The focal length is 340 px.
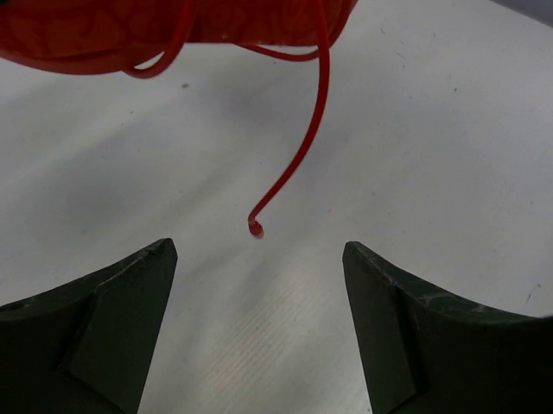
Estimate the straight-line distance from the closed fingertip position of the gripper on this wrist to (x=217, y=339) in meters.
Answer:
0.092

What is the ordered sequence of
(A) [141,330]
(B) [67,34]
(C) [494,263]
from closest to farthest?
(B) [67,34]
(A) [141,330]
(C) [494,263]

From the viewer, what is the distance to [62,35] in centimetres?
8.2

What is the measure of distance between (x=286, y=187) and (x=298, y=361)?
0.128 meters

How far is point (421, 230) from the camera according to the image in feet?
0.841

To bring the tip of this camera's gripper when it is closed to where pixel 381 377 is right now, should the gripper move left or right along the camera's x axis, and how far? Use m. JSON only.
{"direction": "right", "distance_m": 0.038}

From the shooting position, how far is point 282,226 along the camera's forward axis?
0.827 feet

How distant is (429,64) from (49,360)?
0.408 m

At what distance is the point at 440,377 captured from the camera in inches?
2.58

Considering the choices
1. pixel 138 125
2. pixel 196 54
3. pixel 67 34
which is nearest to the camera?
pixel 67 34

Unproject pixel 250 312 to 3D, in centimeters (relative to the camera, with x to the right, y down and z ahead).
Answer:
(-1.3, 6.6, 21.9)

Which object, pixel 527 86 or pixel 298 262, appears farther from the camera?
pixel 527 86

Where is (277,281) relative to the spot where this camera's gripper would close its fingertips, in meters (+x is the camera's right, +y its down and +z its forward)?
(0.011, 0.032, 0.081)

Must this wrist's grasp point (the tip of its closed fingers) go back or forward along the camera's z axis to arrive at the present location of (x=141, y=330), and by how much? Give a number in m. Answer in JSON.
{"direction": "back", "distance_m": 0.036}

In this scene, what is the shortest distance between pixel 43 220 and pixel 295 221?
18.4 centimetres

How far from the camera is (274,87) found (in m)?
0.327

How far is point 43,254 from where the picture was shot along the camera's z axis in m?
0.231

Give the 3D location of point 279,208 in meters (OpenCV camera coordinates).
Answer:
(0.007, -0.002, 0.259)

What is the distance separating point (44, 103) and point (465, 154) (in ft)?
1.240

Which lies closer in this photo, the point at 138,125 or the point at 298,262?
the point at 298,262

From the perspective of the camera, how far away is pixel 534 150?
0.999ft

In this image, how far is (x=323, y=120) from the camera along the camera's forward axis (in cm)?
30.9

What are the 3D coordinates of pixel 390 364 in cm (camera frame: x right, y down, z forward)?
(3.2, 4.1, 9.0)

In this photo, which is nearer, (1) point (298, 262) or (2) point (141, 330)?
(2) point (141, 330)

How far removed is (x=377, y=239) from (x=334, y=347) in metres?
0.085

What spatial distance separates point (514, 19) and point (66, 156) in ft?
1.717

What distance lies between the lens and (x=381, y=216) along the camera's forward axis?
261 mm
